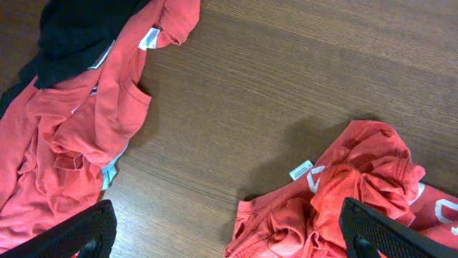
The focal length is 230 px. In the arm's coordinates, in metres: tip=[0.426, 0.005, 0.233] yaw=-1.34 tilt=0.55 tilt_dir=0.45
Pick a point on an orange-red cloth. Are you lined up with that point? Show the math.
Orange-red cloth: at (69, 127)
Where the gripper would land: (250, 166)
Offset right in the picture ≈ -0.230 m
Offset up in the picture ≈ 0.049 m
Picture right, in the arm's axes = (cos(yaw), sin(yaw)) = (cos(-1.34), sin(-1.34)) = (0.229, -0.973)
Picture up, in the arm's axes = (-sin(yaw), cos(yaw)) = (0.973, 0.229)
Move = offset right × picture right + offset up × picture up = -0.230 × (0.229, -0.973) + 0.049 × (0.973, 0.229) = (-0.005, 0.235) m
Goal = tip + move = (0.426, 0.005) + (-0.005, 0.235) = (0.421, 0.240) m
Length of the move = √((-0.005)² + 0.235²) = 0.235 m
Lined up (within 0.02 m)? 0.235 ≥ 0.02, so no
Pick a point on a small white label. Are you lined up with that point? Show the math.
Small white label: at (305, 165)
Where the gripper would land: (250, 166)
Offset right in the picture ≈ 0.076 m
Offset up in the picture ≈ 0.002 m
Picture right, in the arm's axes = (cos(yaw), sin(yaw)) = (cos(-1.34), sin(-1.34)) = (0.229, -0.973)
Picture up, in the arm's axes = (-sin(yaw), cos(yaw)) = (0.973, 0.229)
Move = offset right × picture right + offset up × picture up = 0.076 × (0.229, -0.973) + 0.002 × (0.973, 0.229) = (0.019, -0.073) m
Goal = tip + move = (0.426, 0.005) + (0.019, -0.073) = (0.445, -0.068) m
Length of the move = √(0.019² + (-0.073)²) = 0.075 m
Lined up (within 0.02 m)? 0.075 ≥ 0.02, so no
